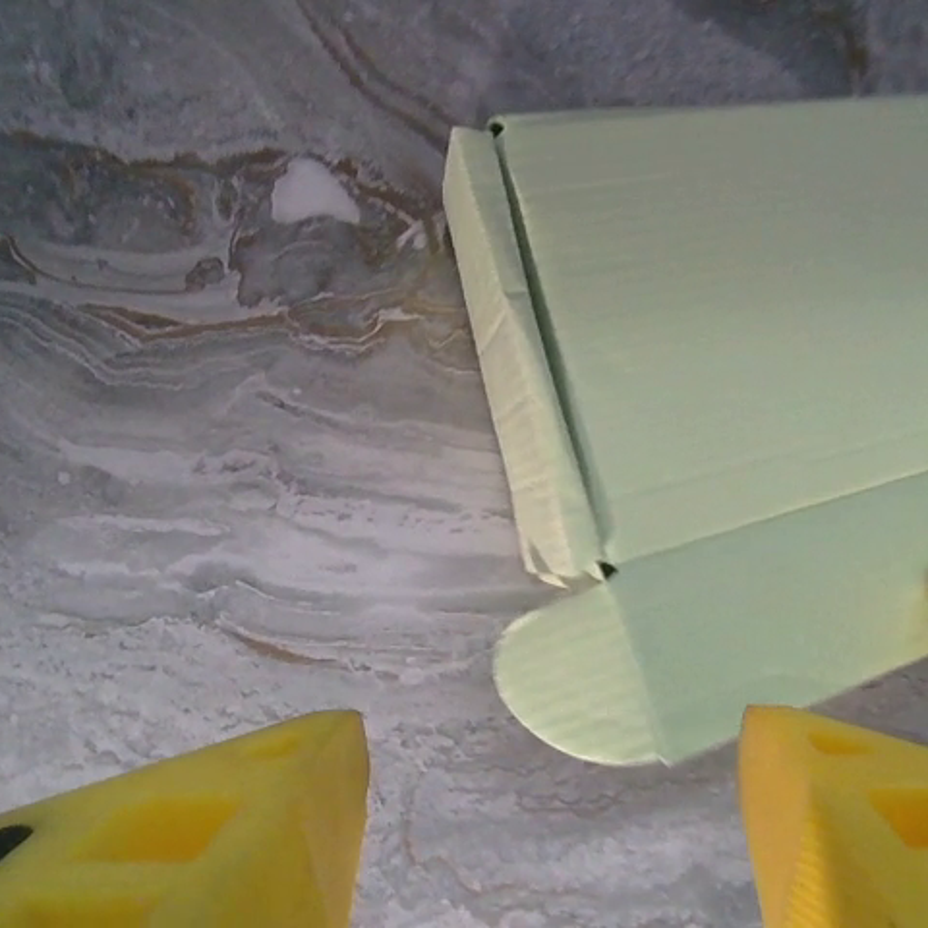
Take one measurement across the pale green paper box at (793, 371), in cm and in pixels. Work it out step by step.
Real size: about 14.4 cm
Edge pixels: (764, 104), (828, 695)
Apparent size = sqrt((828 - 764)^2 + (695 - 104)^2) = 594 px
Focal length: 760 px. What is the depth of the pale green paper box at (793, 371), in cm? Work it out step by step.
Distance = focal length * real size / apparent size = 760 * 14.4 / 594 = 18.4 cm
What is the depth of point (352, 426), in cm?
18.7
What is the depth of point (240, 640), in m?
0.17
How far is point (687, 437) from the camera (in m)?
0.17
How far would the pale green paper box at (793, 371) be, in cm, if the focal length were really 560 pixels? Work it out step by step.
Distance = focal length * real size / apparent size = 560 * 14.4 / 594 = 13.6 cm
